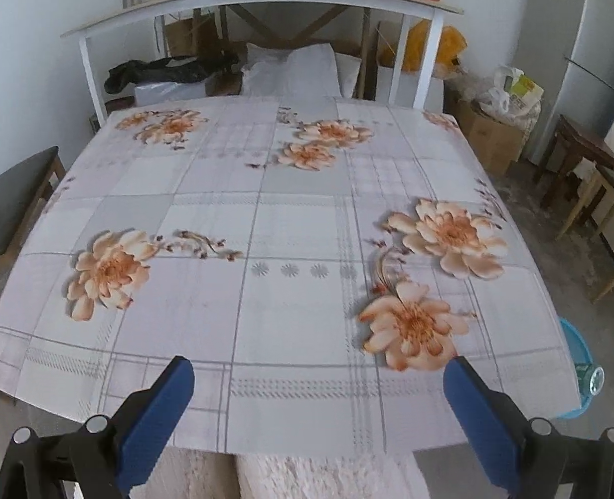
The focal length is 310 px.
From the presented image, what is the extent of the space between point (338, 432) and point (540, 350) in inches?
7.46

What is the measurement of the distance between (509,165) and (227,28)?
1837 millimetres

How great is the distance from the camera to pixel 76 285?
22.9 cm

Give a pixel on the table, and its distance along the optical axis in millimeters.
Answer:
(264, 250), 267 millimeters

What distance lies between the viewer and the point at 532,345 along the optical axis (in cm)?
20.4

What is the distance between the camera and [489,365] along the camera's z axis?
19.4 centimetres

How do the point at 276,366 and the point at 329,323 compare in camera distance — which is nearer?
the point at 276,366

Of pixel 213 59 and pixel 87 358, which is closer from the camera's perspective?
pixel 87 358

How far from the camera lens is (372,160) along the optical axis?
1.259ft

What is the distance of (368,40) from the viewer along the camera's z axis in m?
1.274

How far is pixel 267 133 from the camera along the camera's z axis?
0.428 metres

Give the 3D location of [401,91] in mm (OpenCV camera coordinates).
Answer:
(483, -841, 1413)

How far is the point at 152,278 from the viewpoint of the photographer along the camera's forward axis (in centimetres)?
24.2

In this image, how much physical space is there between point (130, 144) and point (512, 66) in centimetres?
222.9

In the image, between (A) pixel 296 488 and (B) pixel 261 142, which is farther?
(B) pixel 261 142

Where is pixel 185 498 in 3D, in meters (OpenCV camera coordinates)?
(-0.089, 0.173, 0.152)

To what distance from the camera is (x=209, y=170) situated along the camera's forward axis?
1.170 ft

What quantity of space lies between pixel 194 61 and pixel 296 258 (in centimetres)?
102.5
